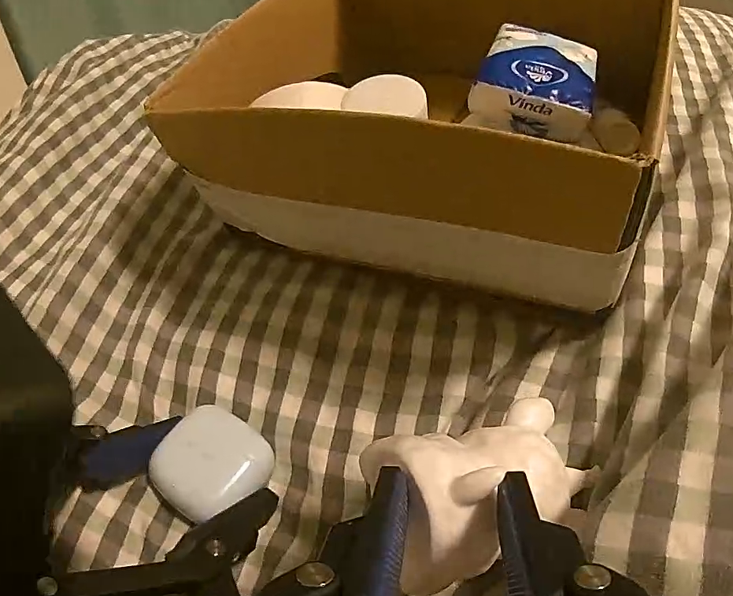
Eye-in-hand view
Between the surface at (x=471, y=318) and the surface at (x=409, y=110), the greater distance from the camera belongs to the surface at (x=471, y=318).
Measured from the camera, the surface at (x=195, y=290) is 0.27 m away.
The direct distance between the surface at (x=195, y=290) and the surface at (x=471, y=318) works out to 0.15 m.
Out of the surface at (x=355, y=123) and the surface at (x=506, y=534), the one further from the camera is the surface at (x=355, y=123).
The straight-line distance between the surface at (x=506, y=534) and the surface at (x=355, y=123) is 0.13 m.
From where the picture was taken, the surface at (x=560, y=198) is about 0.14 m away.
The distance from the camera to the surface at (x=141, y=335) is 0.24 m.
